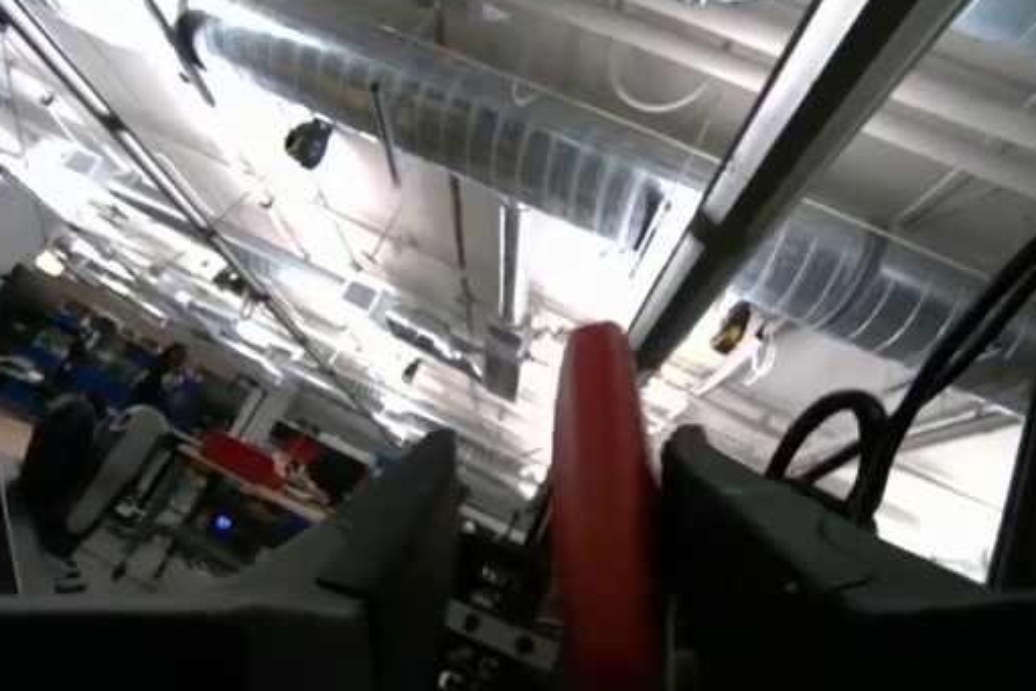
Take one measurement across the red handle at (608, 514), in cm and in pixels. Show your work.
Actual size ~ 1.5 cm
Edge pixels: (551, 517), (654, 513)
Size in the image = sqrt((654 - 551)**2 + (517 - 513)**2) = 103 px
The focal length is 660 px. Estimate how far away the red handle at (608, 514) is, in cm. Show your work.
Depth = focal length * actual size / size in the image = 660 * 1.5 / 103 = 9.6 cm
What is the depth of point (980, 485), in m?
3.651
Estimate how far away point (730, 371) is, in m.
3.756
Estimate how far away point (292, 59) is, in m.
2.801
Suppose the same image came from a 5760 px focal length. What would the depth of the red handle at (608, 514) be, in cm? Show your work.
Depth = focal length * actual size / size in the image = 5760 * 1.5 / 103 = 83.9 cm
